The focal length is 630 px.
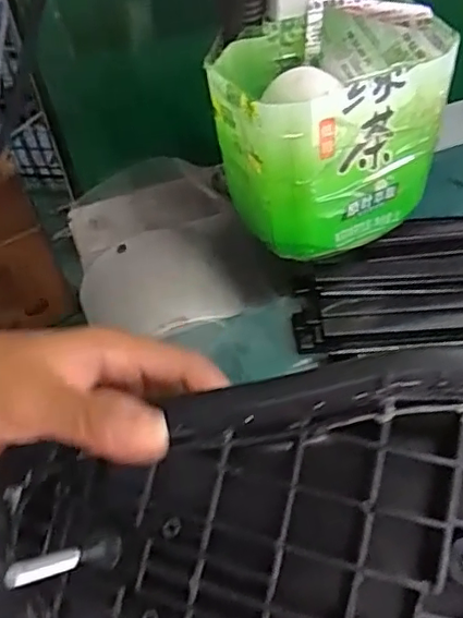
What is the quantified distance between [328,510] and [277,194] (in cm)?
14.2

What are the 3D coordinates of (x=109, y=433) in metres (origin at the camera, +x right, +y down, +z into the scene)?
(-0.041, 0.042, 0.222)

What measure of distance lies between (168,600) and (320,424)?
8.1 centimetres

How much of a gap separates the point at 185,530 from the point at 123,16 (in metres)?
0.967

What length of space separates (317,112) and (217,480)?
0.494 ft

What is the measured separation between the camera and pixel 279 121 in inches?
10.32

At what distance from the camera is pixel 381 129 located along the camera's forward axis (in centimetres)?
27.8

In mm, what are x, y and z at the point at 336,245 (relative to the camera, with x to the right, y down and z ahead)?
(54, -32, 319)

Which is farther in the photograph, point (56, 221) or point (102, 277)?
point (56, 221)

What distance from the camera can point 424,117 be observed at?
282mm

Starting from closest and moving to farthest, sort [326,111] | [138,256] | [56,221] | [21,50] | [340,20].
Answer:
[326,111] → [340,20] → [138,256] → [21,50] → [56,221]

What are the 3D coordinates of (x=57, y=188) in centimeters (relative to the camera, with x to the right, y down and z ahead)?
(-41.8, -29.2, 153.9)

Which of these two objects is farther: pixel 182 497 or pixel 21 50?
pixel 21 50

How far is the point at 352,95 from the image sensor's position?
26.0cm

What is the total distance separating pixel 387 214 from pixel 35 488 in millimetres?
206

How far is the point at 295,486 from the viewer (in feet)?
0.717

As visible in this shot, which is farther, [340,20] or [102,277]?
[102,277]

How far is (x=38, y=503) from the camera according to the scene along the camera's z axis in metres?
0.262

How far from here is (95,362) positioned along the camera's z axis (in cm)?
26.5

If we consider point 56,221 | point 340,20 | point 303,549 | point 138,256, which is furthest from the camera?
point 56,221

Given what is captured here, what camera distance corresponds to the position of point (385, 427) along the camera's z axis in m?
0.211

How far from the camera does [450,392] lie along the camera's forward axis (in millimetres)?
207

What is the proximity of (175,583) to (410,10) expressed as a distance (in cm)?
26.3
